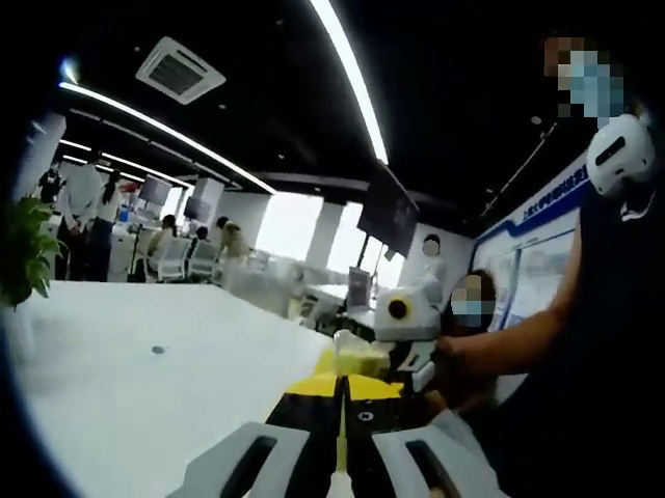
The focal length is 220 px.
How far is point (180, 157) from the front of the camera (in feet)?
12.248

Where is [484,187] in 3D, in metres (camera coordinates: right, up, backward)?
(2.336, 1.393, -2.920)

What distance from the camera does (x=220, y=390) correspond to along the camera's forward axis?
1.243 feet

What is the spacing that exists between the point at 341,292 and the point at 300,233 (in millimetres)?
3054

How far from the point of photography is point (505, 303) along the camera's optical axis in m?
2.025

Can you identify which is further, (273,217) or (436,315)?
(273,217)

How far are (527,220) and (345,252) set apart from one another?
3.907m

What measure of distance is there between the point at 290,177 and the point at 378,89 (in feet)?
10.609

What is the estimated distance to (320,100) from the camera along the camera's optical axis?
211.7 centimetres

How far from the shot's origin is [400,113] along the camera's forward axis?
2.032 meters

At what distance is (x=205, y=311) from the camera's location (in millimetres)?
770

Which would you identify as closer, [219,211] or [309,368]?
[309,368]

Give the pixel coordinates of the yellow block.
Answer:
(358,360)

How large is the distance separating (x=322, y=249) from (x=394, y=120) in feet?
11.585

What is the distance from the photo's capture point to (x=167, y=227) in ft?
6.676

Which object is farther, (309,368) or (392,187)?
(392,187)

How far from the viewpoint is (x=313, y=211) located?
17.769ft

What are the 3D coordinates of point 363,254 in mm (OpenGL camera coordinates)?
(105, 89, -1206)
